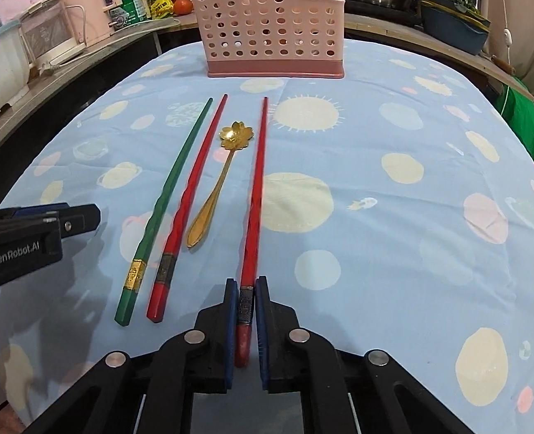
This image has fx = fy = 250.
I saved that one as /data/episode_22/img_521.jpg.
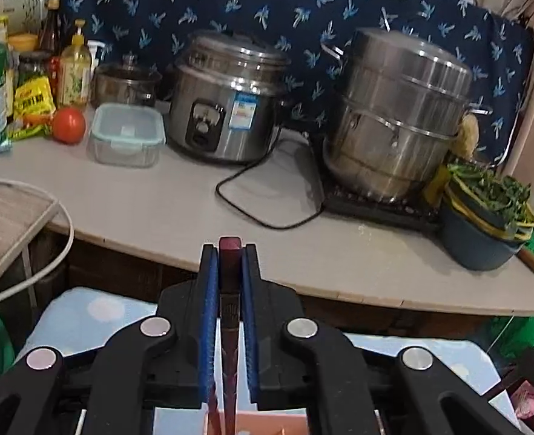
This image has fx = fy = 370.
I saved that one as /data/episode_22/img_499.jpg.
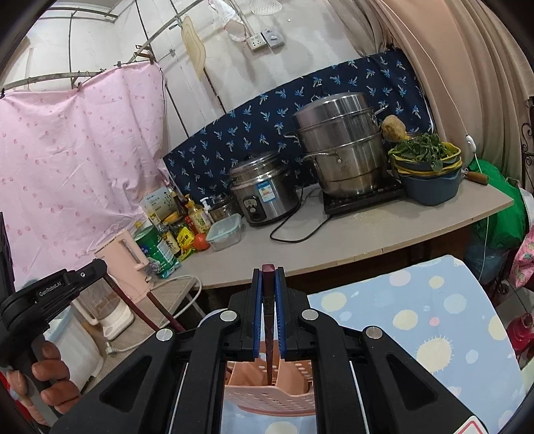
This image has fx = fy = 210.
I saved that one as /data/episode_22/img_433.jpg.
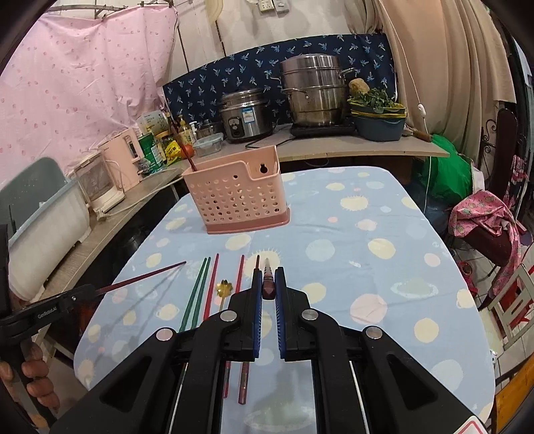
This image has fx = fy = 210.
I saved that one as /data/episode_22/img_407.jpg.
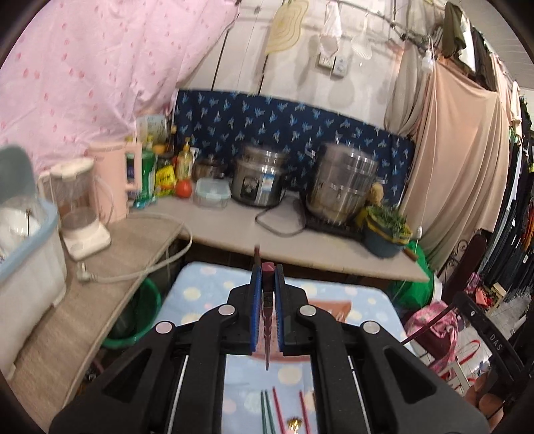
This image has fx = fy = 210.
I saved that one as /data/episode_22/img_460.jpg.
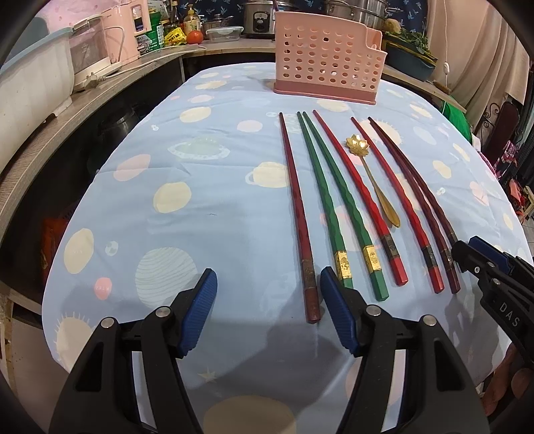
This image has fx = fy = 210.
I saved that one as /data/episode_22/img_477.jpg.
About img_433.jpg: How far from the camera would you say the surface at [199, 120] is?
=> Around 41.8 in.
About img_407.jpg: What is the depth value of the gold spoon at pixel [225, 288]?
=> Around 11.9 in.
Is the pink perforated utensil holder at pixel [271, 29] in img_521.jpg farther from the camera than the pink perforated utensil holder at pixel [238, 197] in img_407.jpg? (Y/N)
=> N.
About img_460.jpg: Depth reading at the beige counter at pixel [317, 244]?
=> Around 30.3 in.
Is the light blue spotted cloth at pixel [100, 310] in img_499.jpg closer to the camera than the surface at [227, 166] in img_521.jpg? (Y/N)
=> N.
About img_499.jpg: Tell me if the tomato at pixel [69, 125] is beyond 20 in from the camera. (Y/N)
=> Y.
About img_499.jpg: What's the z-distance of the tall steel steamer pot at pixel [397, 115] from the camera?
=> Around 25.2 in.
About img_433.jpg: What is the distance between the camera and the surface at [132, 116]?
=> Around 32.8 in.
